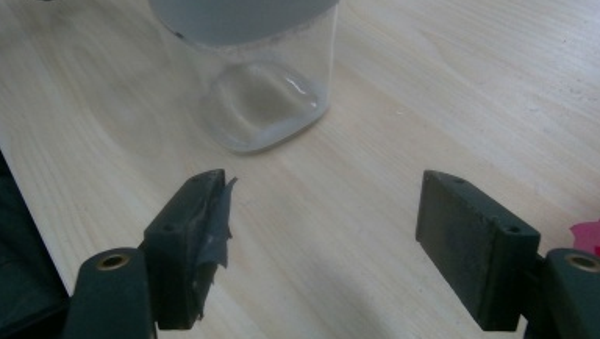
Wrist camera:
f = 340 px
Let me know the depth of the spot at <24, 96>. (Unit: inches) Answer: Its depth is about 8.1 inches.
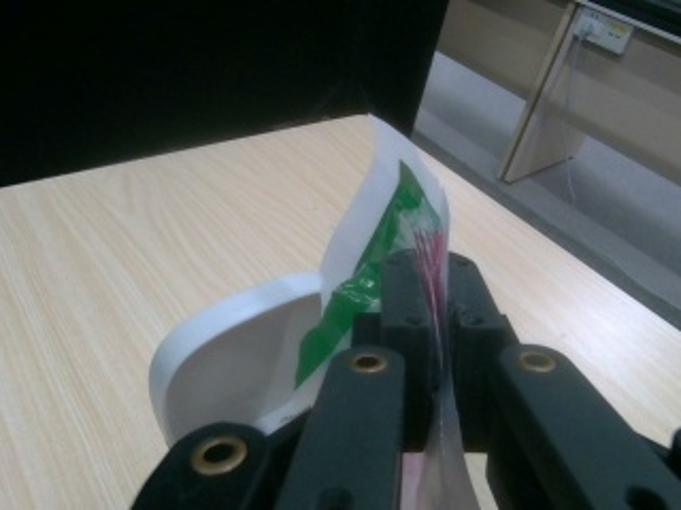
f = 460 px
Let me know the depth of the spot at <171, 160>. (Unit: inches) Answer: Its depth is about 20.0 inches.
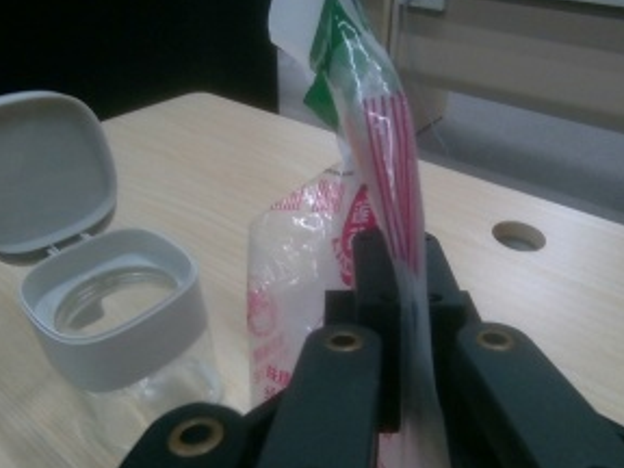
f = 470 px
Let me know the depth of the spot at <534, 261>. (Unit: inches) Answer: Its depth is about 16.3 inches.
